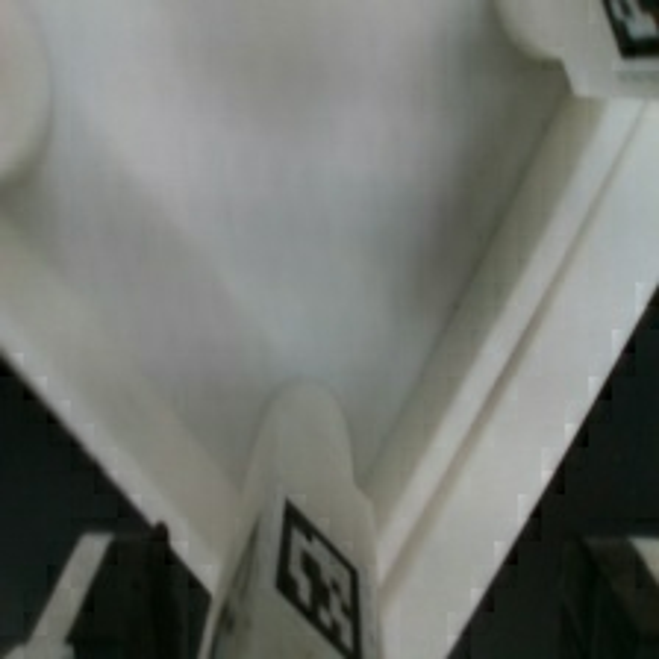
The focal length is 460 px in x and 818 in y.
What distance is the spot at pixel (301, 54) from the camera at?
about 13.6 cm
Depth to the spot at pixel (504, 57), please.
about 13.7 cm
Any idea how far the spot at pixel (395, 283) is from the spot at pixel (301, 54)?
about 4.9 cm
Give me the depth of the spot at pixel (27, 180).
about 14.1 cm
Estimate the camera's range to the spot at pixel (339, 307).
about 14.9 cm
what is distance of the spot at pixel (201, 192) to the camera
about 14.2 cm
